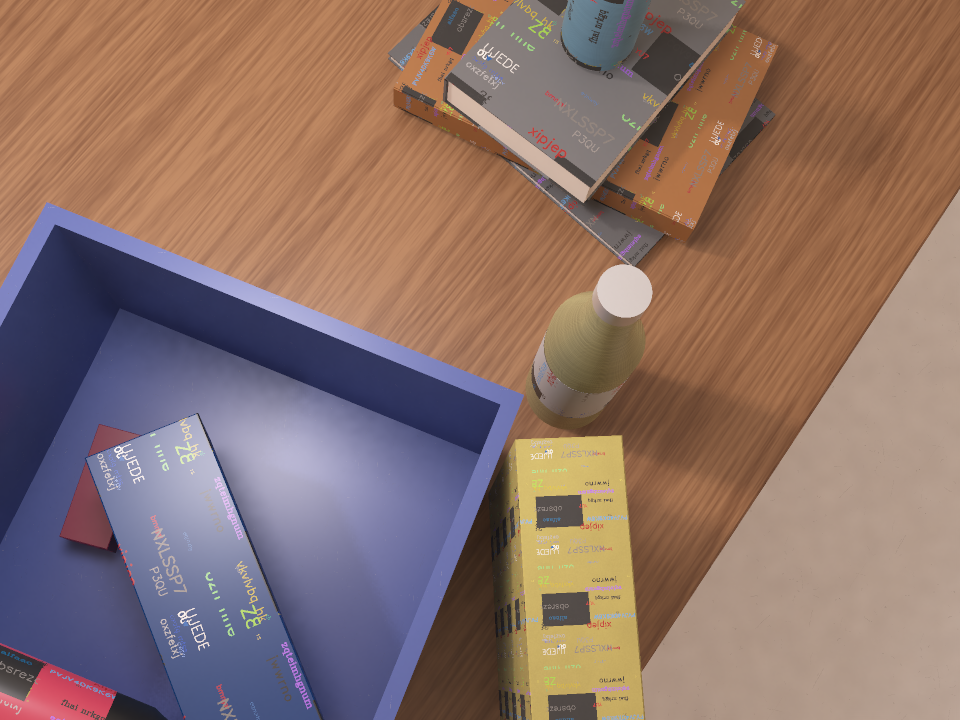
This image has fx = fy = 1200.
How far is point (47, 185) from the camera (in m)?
0.88
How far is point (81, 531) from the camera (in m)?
0.79
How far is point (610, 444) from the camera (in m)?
0.65
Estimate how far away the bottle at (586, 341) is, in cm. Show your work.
Actual size ≈ 5.8 cm
Endpoints: (553, 316), (629, 374)
Size in pixels = √((629 - 553)² + (374 - 316)²) = 96 px
Depth = focal length × actual size / size in pixels = 1200 × 5.8 / 96 = 72.5 cm
